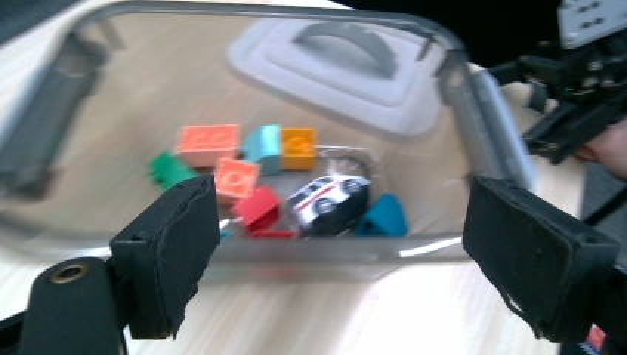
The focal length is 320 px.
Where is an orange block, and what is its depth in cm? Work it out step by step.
Location: (207, 142)
Endpoints: (178, 145), (238, 145)
Span in the image = 238 - 178 = 60 px
Real span ≈ 5.1 cm
Distance from the camera = focal length · real span / span in the image = 320 · 5.1 / 60 = 27.2 cm
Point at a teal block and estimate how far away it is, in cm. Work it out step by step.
Location: (262, 144)
Endpoints: (262, 126), (262, 173)
Span in the image = 173 - 126 = 47 px
Real span ≈ 4.0 cm
Distance from the camera = focal length · real span / span in the image = 320 · 4.0 / 47 = 27.2 cm
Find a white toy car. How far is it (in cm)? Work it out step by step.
Location: (327, 206)
Endpoints: (298, 223), (369, 182)
Span in the image = √((369 - 298)² + (223 - 182)²) = 82 px
Real span ≈ 6.1 cm
Distance from the camera = focal length · real span / span in the image = 320 · 6.1 / 82 = 23.8 cm
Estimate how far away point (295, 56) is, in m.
0.36
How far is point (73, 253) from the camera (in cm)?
12.1
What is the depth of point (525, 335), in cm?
23.8
